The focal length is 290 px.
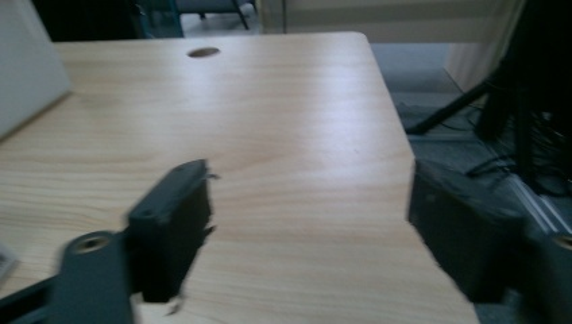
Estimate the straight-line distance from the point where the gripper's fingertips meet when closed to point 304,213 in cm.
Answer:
7.3

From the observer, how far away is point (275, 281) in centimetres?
14.6

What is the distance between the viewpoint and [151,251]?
0.067 meters

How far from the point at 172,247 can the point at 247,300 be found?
0.277 ft

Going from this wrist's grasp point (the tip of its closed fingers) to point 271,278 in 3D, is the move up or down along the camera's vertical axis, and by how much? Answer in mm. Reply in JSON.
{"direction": "down", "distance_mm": 52}

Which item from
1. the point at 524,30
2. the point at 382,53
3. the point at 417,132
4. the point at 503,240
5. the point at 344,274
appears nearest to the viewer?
the point at 503,240

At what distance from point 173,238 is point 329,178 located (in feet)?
0.482

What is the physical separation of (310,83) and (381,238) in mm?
218

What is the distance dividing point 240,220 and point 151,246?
114mm

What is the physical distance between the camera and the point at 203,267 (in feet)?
0.507

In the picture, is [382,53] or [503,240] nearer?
[503,240]

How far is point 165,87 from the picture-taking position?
349mm

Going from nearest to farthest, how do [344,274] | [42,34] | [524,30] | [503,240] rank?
[503,240] → [344,274] → [42,34] → [524,30]

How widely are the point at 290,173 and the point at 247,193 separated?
3.5 centimetres

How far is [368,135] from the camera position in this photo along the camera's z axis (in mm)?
244

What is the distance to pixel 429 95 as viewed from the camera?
5.363ft

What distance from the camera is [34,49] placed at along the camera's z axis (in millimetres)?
298

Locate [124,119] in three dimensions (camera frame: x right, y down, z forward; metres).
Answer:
(-0.160, -0.042, 0.292)

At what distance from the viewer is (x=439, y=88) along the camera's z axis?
168.8 centimetres

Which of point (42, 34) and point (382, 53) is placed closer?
point (42, 34)

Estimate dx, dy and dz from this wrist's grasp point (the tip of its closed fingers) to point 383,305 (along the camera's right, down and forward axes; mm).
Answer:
(36, 59, 21)

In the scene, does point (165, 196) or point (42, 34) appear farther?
point (42, 34)

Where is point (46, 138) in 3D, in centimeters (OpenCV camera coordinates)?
(-22.2, -2.2, 27.0)

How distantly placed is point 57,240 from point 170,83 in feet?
0.767

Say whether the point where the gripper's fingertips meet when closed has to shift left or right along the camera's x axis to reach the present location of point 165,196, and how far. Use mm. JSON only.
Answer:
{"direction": "left", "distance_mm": 39}

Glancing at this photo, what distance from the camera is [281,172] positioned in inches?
8.37

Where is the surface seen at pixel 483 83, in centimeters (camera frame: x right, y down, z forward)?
(76.4, -30.3, 112.2)
